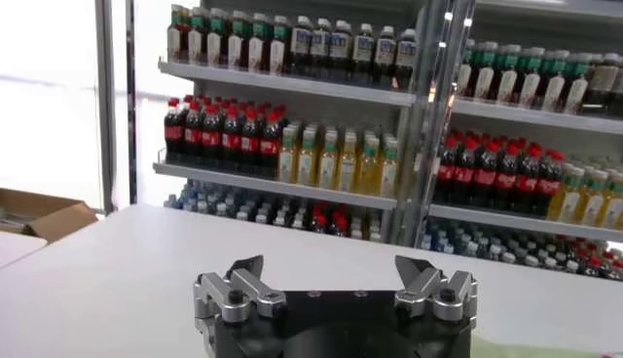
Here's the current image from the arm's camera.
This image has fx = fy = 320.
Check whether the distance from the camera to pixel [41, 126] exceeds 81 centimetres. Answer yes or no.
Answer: Yes.
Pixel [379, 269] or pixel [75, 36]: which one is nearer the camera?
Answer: Pixel [379, 269].
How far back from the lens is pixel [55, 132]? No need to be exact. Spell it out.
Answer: One hundred ninety-three centimetres.
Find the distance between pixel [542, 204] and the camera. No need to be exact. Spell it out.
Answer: One hundred twelve centimetres.
